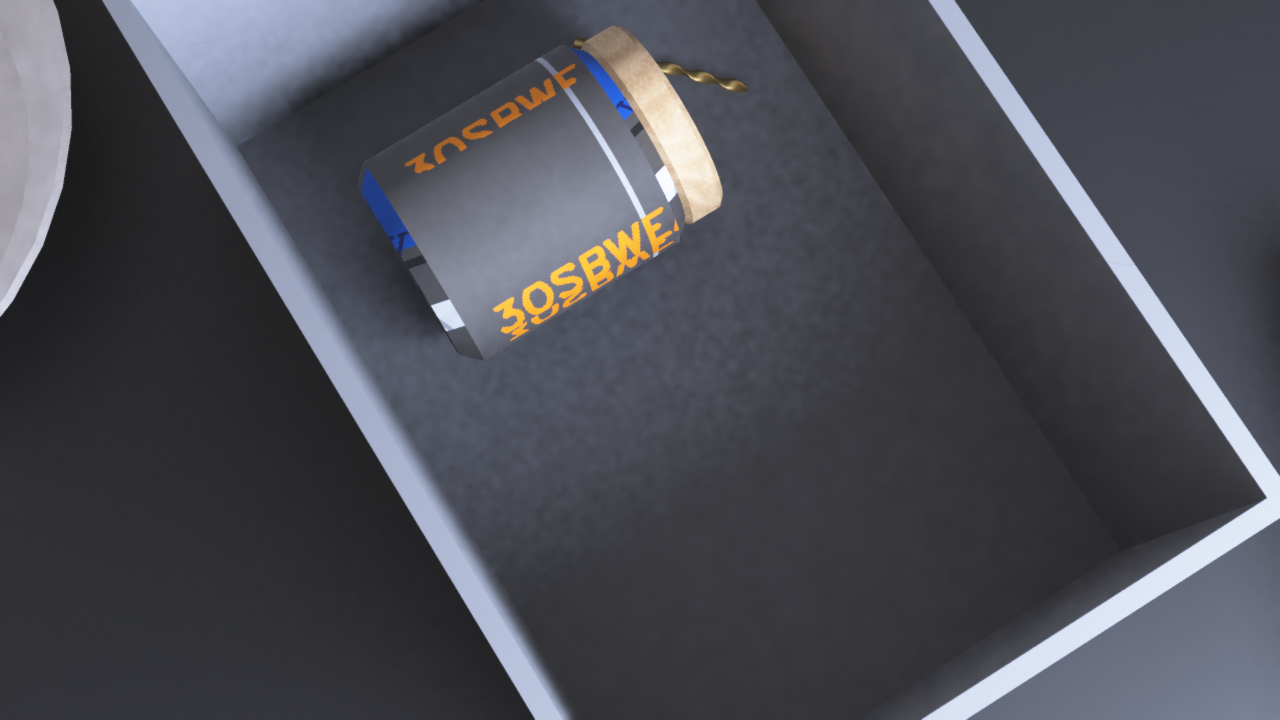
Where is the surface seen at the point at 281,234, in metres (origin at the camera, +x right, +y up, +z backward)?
(-0.113, 0.040, -0.633)

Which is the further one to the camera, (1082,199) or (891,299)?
(891,299)

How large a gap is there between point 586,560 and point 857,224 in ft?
0.503

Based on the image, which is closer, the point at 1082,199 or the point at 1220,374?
the point at 1082,199

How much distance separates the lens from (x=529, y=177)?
2.093 feet

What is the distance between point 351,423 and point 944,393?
0.685 ft

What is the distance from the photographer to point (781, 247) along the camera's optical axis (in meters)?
0.713

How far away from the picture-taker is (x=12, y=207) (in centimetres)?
71.6

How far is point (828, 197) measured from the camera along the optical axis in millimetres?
716

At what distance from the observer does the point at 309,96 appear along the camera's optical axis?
71.7cm

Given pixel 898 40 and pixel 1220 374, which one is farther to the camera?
pixel 1220 374

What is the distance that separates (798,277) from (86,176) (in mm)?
259

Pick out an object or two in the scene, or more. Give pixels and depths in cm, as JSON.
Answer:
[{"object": "jar", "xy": [542, 190], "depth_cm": 63.8}]

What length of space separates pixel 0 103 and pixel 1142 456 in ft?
1.372

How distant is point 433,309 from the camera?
2.115 ft

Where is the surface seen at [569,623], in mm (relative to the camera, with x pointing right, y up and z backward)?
(-24, -91, -690)

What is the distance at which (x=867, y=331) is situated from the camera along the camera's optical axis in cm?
70.7

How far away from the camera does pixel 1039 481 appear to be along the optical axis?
0.697 m
